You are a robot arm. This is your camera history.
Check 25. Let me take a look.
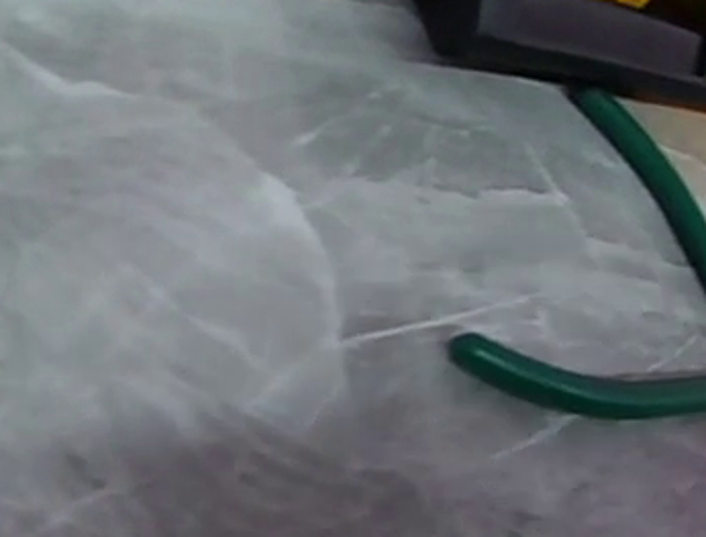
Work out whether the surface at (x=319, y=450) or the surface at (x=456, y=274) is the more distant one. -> the surface at (x=456, y=274)
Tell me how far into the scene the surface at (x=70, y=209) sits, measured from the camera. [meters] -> 0.198 metres
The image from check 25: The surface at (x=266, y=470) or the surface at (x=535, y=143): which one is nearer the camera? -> the surface at (x=266, y=470)
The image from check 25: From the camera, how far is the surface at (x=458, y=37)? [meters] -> 0.265 metres
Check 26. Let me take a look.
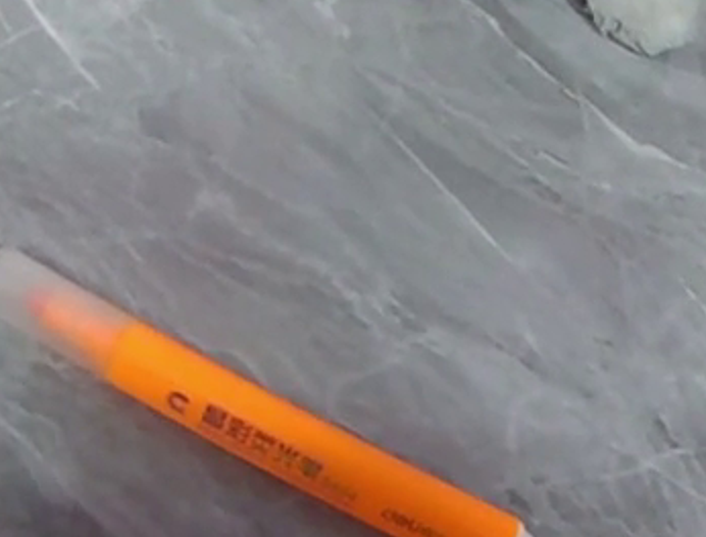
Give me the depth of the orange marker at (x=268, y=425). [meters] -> 0.174 metres
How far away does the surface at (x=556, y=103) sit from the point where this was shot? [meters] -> 0.275 metres
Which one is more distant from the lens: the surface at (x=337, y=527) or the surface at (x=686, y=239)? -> the surface at (x=686, y=239)
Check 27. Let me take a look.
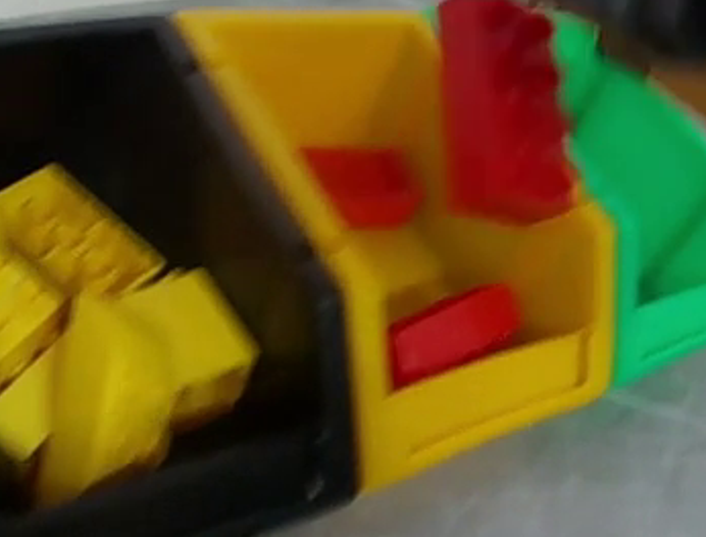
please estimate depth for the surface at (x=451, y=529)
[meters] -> 0.293 metres
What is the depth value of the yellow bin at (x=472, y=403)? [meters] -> 0.282 metres
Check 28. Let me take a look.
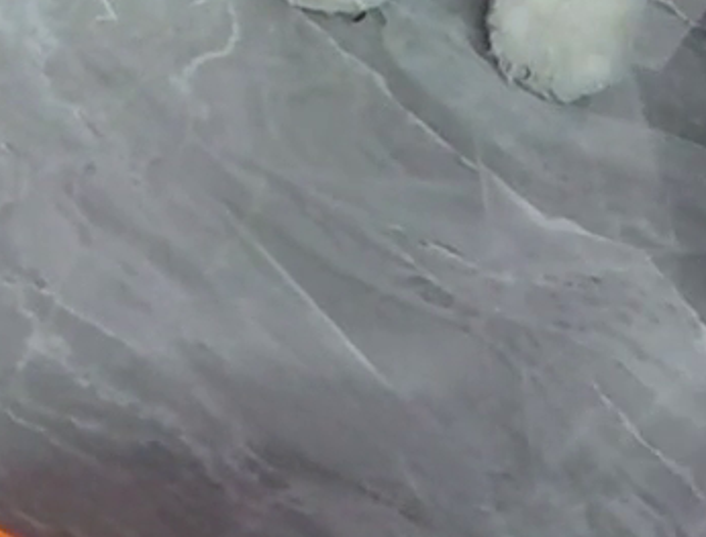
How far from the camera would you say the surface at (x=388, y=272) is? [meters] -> 0.221 metres
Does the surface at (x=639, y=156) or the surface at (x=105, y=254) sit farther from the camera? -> the surface at (x=639, y=156)
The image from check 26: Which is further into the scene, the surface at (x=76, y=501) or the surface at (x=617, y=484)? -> the surface at (x=617, y=484)
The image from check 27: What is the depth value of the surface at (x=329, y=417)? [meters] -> 0.245 metres
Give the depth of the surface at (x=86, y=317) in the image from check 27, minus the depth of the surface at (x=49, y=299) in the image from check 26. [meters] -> 0.055 metres
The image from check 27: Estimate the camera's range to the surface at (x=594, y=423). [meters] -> 0.351 metres
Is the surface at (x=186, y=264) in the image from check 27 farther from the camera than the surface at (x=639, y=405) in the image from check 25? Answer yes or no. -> yes
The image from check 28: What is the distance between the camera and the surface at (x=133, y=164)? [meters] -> 0.216 metres
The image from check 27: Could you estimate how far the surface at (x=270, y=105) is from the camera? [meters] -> 0.358 metres
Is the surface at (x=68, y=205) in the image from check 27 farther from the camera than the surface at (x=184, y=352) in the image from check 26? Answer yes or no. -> yes
